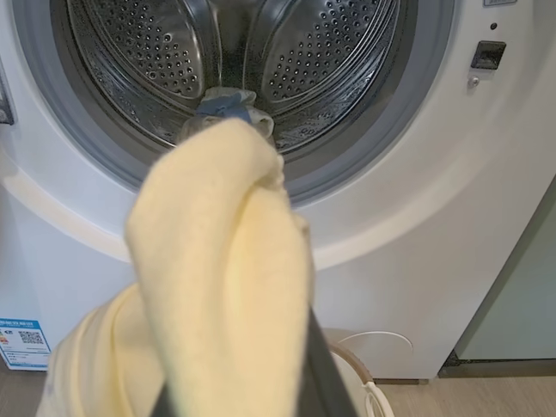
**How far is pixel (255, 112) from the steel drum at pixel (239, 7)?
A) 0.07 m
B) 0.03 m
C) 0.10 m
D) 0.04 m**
C

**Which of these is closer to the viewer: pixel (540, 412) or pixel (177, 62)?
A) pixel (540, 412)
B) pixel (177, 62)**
B

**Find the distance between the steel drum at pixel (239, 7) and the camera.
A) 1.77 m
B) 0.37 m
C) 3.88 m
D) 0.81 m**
B

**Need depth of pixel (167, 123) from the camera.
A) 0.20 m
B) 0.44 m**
B

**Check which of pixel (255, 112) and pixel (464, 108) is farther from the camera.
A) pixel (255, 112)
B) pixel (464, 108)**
A

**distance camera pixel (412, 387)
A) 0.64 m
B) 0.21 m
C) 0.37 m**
A

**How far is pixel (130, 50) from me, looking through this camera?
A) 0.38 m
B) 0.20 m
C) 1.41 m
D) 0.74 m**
A

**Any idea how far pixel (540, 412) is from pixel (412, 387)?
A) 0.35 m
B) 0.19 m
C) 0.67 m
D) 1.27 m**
B

